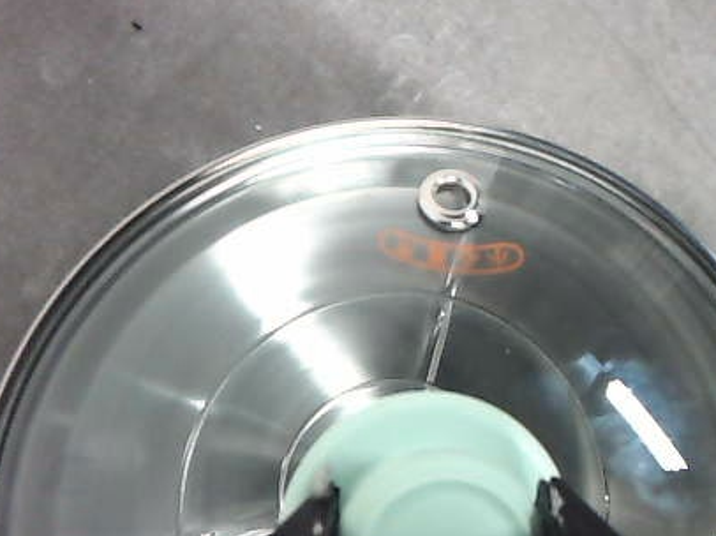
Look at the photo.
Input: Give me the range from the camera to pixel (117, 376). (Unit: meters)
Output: Its depth is about 0.16 m.
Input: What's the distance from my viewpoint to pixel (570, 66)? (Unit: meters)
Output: That's 0.32 m.
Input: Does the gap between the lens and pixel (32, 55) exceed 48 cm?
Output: Nope
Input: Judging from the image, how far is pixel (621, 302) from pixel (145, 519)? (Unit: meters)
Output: It comes to 0.11 m.
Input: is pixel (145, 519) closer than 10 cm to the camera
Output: Nope
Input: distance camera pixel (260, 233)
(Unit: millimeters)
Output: That's 162 mm.
